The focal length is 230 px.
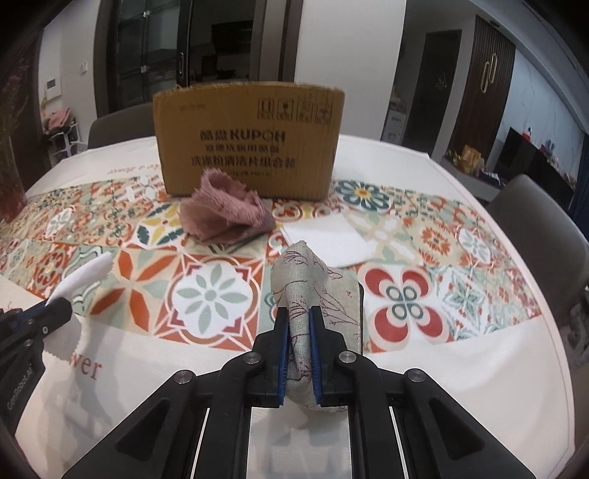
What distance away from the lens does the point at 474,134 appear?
1672mm

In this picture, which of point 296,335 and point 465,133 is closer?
point 296,335

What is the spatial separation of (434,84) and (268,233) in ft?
10.79

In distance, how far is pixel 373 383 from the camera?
0.06 meters

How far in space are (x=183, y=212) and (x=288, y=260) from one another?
0.17 metres

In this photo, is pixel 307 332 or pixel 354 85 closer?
pixel 307 332

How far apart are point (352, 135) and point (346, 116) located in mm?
130

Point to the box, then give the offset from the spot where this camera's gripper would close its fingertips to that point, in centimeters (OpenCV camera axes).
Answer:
[250, 147], offset (-5.6, -16.0, 11.1)

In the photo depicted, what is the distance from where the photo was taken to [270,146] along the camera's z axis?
0.24m

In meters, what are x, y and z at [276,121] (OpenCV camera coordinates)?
(-0.024, -0.146, 0.219)

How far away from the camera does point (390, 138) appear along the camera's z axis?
2987 mm

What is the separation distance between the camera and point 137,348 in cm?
13.9

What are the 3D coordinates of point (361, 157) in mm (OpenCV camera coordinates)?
(142, -214, 460)

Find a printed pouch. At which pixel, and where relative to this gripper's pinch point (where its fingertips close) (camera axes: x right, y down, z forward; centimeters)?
(312,294), offset (0.7, -1.5, -1.3)

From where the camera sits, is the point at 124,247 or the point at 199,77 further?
the point at 199,77

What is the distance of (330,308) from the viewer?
12.0cm

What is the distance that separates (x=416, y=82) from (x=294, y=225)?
367.0 cm

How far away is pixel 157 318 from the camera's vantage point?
0.529ft

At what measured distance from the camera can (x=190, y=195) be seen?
0.29 m
